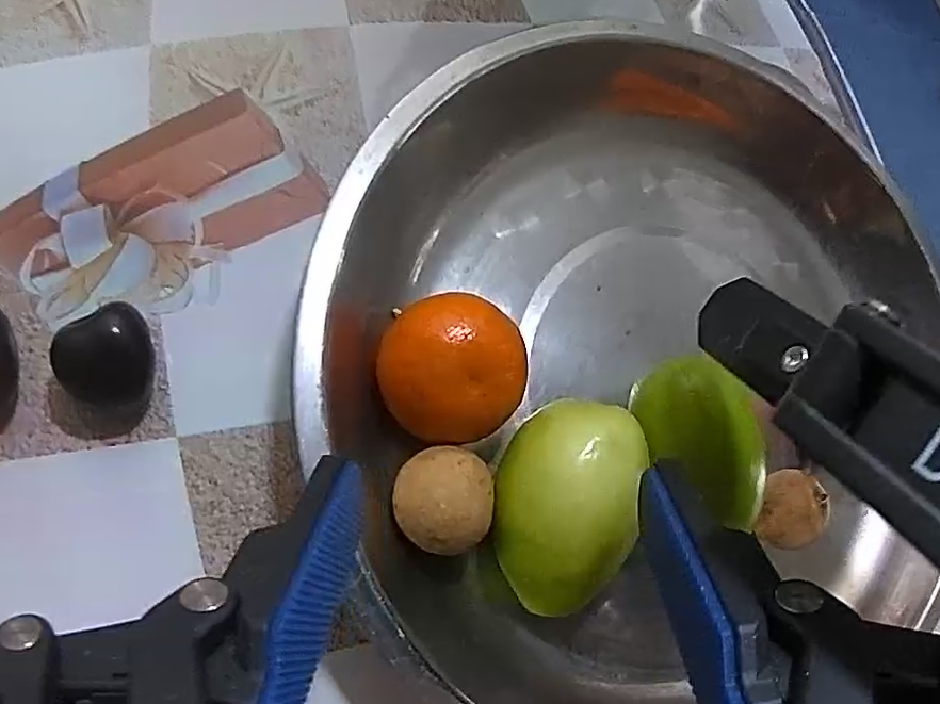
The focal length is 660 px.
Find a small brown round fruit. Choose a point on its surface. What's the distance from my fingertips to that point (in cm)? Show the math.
Where the fingertips would meet: pixel (492, 467), depth ≈ 13.1 cm
Small brown round fruit: pixel (443, 491), depth ≈ 14.0 cm
Ahead = object depth − fingertip depth = 14.0 − 13.1 = 0.9 cm
Right of the fingertips ≈ -1.1 cm
Down from the fingertips ≈ 0.8 cm
Total distance = √(ahead² + right² + down²) = √(0.9² + (-1.1)² + 0.8²) = 1.6 cm
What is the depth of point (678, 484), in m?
0.101
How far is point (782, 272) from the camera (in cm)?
22.2
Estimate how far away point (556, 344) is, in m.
0.186
